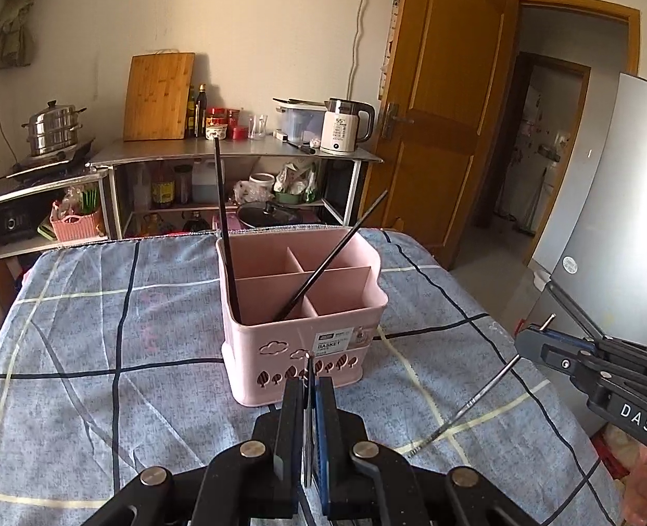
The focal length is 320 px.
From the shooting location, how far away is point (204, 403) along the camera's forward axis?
28.1 cm

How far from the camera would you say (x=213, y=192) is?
4.857 ft

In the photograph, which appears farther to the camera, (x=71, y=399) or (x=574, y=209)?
(x=574, y=209)

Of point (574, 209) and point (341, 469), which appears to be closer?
point (341, 469)

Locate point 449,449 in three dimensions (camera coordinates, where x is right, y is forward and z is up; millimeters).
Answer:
(135, 273, -188)

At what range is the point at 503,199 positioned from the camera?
3157 millimetres

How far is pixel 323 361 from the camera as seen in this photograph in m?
0.304

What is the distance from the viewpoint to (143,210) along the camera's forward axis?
135.8 centimetres

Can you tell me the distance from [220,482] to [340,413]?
44 millimetres

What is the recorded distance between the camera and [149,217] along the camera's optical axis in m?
1.419

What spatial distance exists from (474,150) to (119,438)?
1.949 metres

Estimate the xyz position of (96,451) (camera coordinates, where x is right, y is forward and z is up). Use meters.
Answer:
(-0.211, 0.201, -0.167)

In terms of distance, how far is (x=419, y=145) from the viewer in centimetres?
149.7

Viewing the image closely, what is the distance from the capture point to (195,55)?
3.984 feet

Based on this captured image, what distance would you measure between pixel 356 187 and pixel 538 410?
120.2 cm

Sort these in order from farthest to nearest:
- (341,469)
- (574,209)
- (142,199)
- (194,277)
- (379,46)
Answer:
(574,209) → (379,46) → (142,199) → (194,277) → (341,469)

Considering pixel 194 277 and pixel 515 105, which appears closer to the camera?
pixel 194 277

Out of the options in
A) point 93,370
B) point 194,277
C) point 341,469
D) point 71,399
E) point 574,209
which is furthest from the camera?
point 574,209

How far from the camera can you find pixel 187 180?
1.411 metres

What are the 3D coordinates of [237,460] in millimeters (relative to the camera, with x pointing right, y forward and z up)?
(-22, 69, -50)

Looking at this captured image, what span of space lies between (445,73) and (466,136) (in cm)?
39.2

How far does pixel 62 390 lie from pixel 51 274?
26.6cm

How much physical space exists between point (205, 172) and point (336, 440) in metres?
1.536
